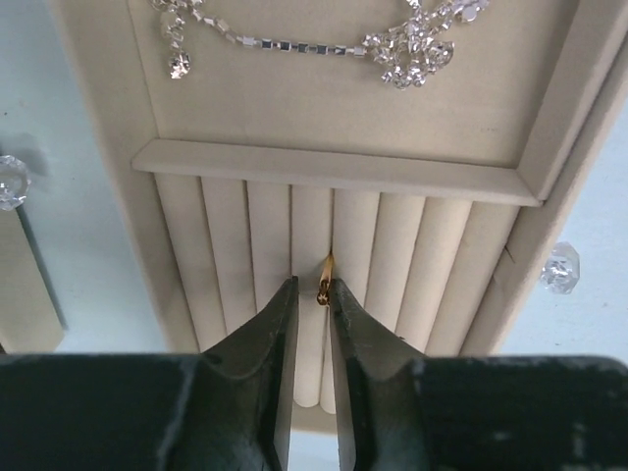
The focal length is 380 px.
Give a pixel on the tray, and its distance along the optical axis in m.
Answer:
(542, 235), 0.115 m

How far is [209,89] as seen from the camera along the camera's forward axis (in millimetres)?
119

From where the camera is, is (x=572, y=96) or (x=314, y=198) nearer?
(x=572, y=96)

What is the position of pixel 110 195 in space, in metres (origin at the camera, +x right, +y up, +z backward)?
(-0.084, 0.017, -0.155)

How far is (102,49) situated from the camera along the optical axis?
0.333 ft

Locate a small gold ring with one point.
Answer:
(325, 280)

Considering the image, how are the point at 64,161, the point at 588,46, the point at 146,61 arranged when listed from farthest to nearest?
the point at 64,161, the point at 146,61, the point at 588,46

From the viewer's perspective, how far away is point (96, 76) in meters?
0.101

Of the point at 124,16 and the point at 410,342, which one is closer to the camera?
the point at 124,16

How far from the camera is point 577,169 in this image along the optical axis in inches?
3.90

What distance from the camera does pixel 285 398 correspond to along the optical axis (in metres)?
0.083

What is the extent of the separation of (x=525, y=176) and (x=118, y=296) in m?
0.188

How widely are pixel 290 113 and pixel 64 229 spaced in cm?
12.0

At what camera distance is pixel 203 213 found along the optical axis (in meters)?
0.138

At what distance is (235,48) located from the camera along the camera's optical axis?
111mm

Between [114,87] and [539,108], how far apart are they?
122 millimetres

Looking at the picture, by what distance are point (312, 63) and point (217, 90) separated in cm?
3.1

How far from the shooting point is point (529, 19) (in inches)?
3.84

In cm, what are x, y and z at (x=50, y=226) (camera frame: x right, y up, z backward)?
(-11.8, 0.5, -16.9)

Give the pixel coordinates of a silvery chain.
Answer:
[392, 44]
